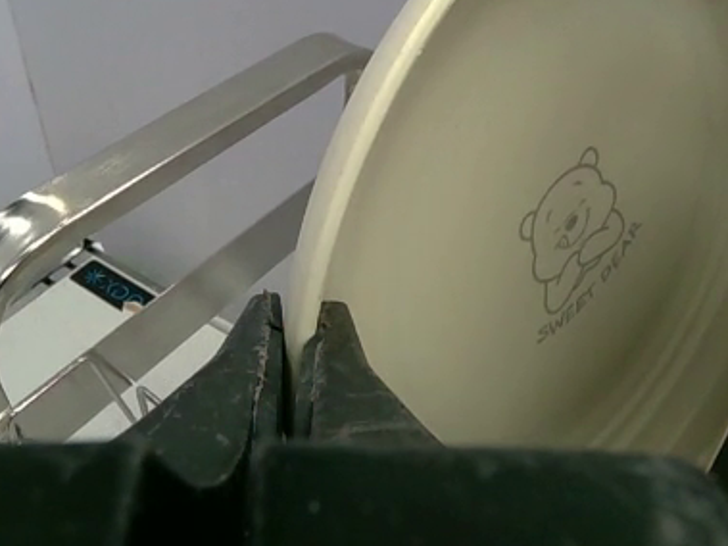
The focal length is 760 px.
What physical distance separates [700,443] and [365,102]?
0.176 m

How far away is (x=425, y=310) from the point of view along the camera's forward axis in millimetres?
166

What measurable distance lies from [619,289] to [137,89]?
19.68 inches

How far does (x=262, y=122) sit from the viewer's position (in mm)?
255

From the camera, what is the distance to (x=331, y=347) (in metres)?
0.113

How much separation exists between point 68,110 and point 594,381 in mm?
595

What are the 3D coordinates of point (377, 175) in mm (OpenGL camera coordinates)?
(2, 18, -142)

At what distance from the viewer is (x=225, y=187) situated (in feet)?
2.056

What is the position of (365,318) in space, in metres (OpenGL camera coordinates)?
(0.000, -0.009, -0.154)

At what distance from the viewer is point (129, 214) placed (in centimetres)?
72.7

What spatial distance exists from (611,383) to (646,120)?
0.264 feet

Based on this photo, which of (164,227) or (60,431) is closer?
(60,431)

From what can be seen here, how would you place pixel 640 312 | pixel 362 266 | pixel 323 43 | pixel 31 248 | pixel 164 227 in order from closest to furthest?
pixel 362 266
pixel 31 248
pixel 640 312
pixel 323 43
pixel 164 227

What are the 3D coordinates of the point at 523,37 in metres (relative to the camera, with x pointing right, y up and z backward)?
(0.032, 0.048, -0.152)

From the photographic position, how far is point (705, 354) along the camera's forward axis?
23.6cm

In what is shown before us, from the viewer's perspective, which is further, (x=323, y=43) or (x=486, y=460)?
(x=323, y=43)

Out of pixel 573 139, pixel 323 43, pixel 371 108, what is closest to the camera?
pixel 371 108

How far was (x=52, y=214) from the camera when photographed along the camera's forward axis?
0.206 metres

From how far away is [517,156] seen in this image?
166 mm

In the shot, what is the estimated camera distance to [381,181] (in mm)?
143

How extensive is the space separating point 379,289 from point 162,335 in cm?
13.4

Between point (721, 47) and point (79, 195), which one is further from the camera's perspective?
point (79, 195)

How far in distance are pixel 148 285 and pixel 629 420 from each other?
1.963ft
